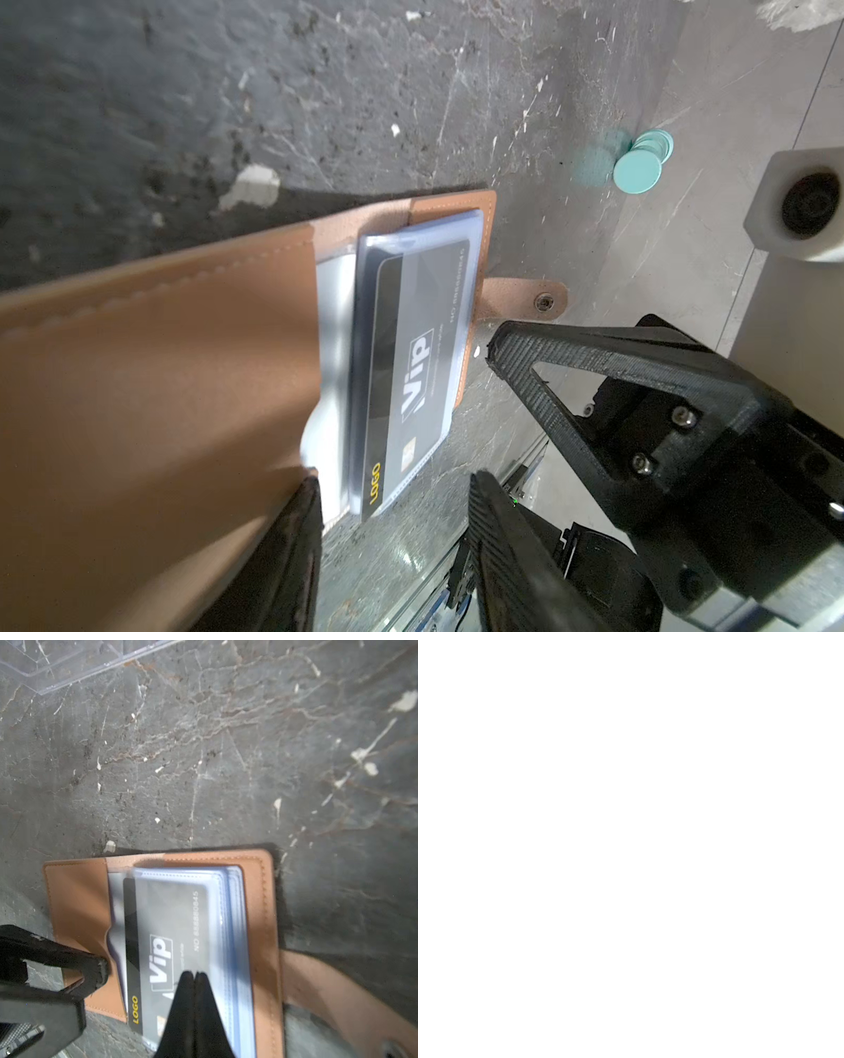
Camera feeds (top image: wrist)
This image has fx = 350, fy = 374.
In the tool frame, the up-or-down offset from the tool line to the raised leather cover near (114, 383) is 54 millimetres up.
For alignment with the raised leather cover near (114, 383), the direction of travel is left.
